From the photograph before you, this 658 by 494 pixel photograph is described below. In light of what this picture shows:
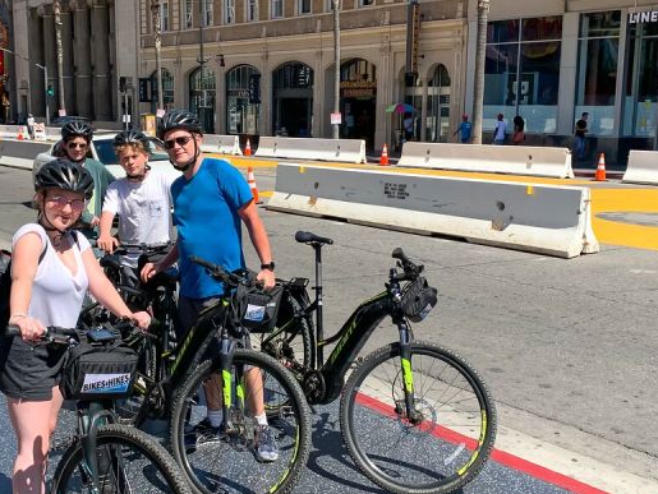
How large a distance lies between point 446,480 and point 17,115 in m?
78.9

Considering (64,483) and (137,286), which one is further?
(137,286)

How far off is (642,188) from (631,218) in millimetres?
6568

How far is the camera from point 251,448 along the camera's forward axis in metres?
4.42

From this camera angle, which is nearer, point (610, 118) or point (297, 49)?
point (610, 118)

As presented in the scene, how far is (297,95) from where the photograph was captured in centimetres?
4227

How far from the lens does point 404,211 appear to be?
13.7 meters

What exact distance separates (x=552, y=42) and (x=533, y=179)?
971 cm

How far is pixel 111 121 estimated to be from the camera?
2428 inches

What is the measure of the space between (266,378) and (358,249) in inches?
310

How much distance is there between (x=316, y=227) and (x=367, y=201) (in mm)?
1035

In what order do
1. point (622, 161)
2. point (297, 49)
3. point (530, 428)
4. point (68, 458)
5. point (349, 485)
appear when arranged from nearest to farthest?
point (68, 458), point (349, 485), point (530, 428), point (622, 161), point (297, 49)

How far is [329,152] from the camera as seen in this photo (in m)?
31.7

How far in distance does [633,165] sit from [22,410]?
22476 millimetres

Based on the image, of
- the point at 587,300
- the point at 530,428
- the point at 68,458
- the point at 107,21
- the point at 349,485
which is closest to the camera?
the point at 68,458

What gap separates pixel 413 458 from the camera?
477cm

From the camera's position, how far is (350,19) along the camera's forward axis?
3856 centimetres

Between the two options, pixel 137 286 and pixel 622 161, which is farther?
pixel 622 161

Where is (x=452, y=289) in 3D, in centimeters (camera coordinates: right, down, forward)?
(139, 48, 948)

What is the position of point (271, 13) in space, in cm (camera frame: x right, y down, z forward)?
(-304, -1231, 4322)

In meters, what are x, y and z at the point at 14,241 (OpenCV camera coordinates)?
(-1.34, -0.02, 3.41)

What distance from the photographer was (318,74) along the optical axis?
40520 mm

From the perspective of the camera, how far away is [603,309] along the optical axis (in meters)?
8.63
